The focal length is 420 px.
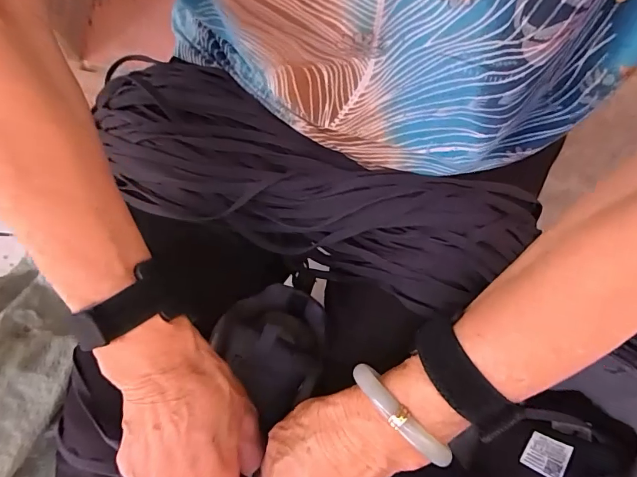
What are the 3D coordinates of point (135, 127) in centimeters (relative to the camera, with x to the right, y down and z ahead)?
(-13.8, -8.4, 33.1)

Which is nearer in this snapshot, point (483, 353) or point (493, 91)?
point (483, 353)

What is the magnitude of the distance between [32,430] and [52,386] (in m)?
0.044

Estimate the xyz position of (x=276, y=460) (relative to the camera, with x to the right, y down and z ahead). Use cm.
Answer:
(-2.3, 12.6, 23.8)

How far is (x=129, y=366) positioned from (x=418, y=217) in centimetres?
20.5

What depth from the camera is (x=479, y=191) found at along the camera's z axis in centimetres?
31.1

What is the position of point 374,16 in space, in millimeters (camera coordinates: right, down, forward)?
(31, -122, 236)

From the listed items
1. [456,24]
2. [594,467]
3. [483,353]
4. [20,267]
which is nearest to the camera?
[483,353]

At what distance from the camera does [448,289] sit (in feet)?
0.980

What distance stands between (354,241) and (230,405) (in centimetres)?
14.8

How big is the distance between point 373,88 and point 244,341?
0.204 meters

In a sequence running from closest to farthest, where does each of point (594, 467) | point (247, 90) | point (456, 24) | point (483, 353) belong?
point (483, 353)
point (456, 24)
point (594, 467)
point (247, 90)

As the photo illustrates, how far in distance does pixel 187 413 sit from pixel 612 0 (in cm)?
28.8

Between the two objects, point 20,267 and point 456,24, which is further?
point 20,267

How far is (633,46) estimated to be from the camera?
0.185 m

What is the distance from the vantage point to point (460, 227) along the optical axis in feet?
0.964

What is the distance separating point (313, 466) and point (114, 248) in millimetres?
156

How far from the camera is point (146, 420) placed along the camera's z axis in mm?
239

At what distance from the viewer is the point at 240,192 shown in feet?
1.055

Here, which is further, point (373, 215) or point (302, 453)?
point (373, 215)

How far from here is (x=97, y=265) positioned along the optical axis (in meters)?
0.222

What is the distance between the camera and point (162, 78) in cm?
35.3

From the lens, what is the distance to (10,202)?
0.213 meters
